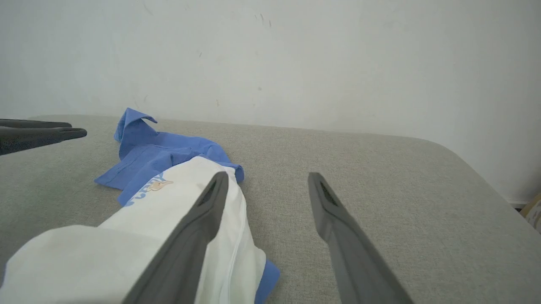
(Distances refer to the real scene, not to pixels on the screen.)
How far is the point at <192, 184> to the point at <270, 158>?
Answer: roughly 157 mm
Which sits further from the lens, the point at <502, 198> or the point at <233, 240>?
Answer: the point at <502, 198>
The point at <192, 184> and the point at <270, 158>: which one is nearer to the camera?
Answer: the point at <192, 184>
the depth at the point at <115, 36>?
Answer: roughly 540 mm
From this vantage point, how far off is the point at <176, 180>?
Answer: roughly 218 mm
What's the z-distance of the point at <57, 291> from the camera?
Answer: roughly 95 mm
How far from the point at <502, 198> is the point at <233, 240>?
Answer: roughly 432 mm
